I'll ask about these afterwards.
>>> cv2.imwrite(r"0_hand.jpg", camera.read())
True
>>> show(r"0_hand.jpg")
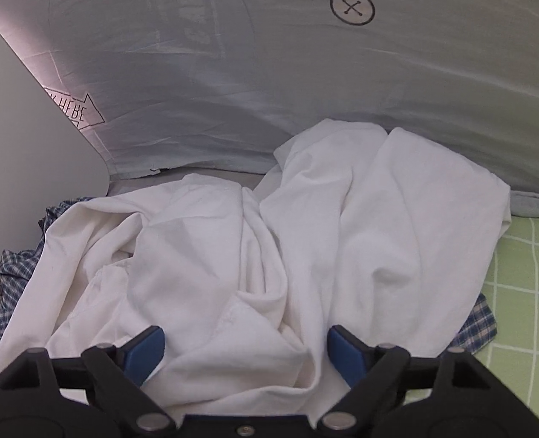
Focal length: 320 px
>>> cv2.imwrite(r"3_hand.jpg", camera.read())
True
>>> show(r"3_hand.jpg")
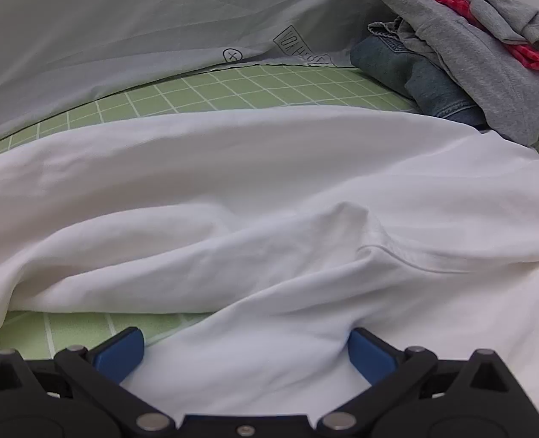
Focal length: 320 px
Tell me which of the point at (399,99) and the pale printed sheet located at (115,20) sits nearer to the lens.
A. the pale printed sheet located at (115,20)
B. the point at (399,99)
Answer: A
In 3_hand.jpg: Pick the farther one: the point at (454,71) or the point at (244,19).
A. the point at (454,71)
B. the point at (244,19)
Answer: B
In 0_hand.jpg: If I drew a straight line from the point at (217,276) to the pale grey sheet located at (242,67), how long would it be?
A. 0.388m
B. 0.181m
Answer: B
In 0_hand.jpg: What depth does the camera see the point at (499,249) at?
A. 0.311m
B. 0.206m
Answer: B
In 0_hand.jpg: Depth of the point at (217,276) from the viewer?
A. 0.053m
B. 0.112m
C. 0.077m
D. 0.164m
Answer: D
